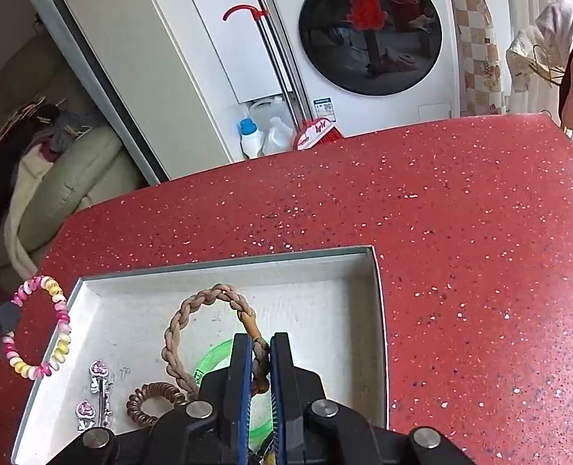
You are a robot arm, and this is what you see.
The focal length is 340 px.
what depth is the point at (317, 87) at
Answer in cm. Format: JSON
Answer: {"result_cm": 114.4}
what is distance between the point at (356, 60) and the point at (400, 118)
Answer in cm. Format: JSON
Answer: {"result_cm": 29.5}
depth of the point at (438, 283)
Answer in cm. Format: JSON
Answer: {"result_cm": 23.1}
how far between the point at (73, 198) and the point at (316, 283)
Answer in cm. Format: JSON
Answer: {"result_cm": 84.5}
I need to know if the point at (73, 198) is closer than 41 centimeters to the camera. Format: JSON
Answer: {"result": false}
